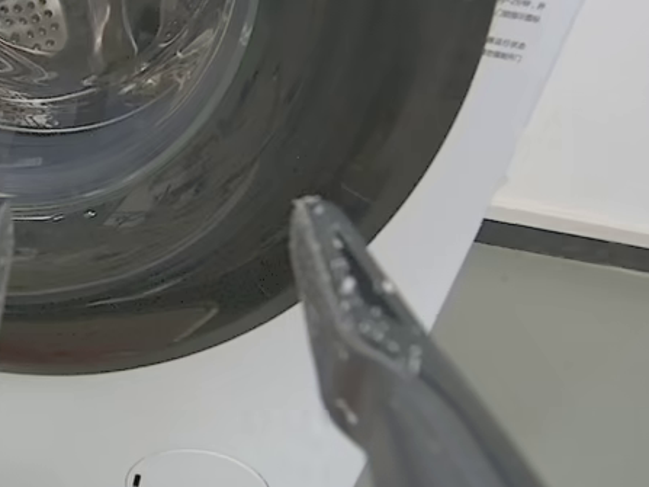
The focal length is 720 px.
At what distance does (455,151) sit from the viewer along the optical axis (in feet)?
1.335

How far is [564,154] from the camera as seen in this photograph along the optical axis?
1.103 meters

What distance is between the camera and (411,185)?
0.356 meters

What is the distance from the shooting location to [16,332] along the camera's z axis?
41.0 centimetres

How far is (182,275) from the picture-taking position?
1.312 feet

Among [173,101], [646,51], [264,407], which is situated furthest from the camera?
[646,51]

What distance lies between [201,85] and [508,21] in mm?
152

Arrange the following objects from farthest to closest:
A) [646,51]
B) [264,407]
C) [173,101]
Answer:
[646,51]
[264,407]
[173,101]

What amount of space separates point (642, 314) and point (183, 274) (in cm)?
91.0

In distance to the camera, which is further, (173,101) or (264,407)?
(264,407)

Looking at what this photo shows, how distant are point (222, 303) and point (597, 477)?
0.603 meters

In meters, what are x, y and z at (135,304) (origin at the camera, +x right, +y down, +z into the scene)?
(-0.109, 0.036, 0.407)

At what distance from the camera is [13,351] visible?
0.415 meters

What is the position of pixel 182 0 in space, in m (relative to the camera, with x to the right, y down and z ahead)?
(-0.074, -0.130, 0.368)

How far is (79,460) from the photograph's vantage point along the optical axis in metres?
0.553

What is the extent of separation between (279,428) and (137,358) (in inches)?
6.03

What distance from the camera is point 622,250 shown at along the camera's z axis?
1207 mm

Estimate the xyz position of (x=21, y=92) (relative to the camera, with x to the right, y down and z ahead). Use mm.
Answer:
(-186, -94, 410)

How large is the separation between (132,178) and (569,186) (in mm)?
870

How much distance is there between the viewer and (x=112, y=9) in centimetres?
38.7

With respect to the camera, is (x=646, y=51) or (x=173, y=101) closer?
(x=173, y=101)

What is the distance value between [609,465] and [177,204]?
67.3 centimetres
